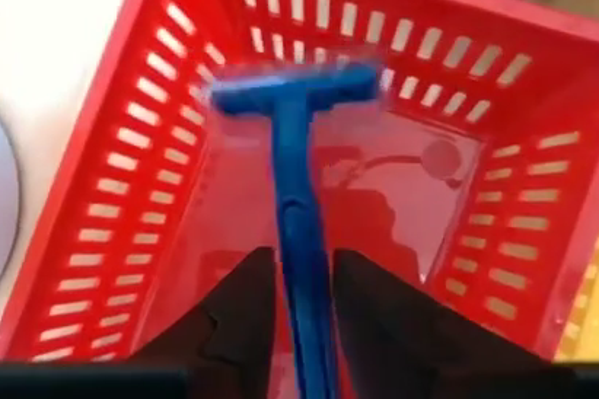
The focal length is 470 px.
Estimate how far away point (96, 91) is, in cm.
11.2
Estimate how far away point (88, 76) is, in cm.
17.5
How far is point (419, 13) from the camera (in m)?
0.107
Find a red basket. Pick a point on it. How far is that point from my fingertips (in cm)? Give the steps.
Where the fingertips would meet: at (307, 273), depth ≈ 11.0 cm
Red basket: at (468, 178), depth ≈ 14.9 cm
Forward = object depth - fingertip depth = 14.9 - 11.0 = 3.9 cm
Right of the fingertips ≈ 5.5 cm
Down from the fingertips ≈ -2.3 cm
Distance = √(forward² + right² + down²) = √(3.9² + 5.5² + (-2.3)²) = 7.1 cm
